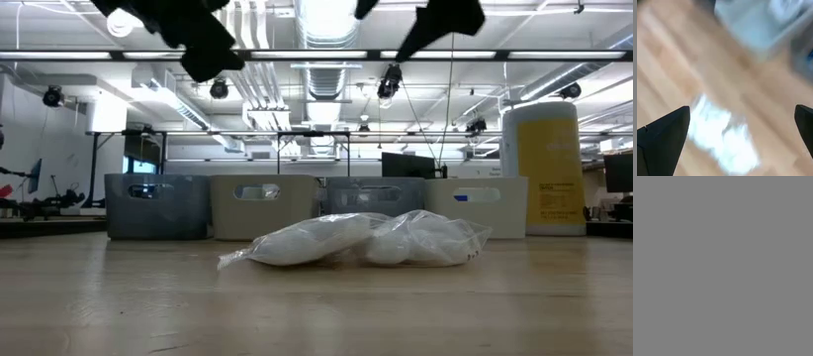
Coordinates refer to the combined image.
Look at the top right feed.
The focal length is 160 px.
The planar move that aligns the end effector with the sachets at (722, 134) is 2.6 centimeters left and 12.8 centimeters down.
To be level with the sachets at (722, 134), the gripper must still advance 14.7 centimeters.
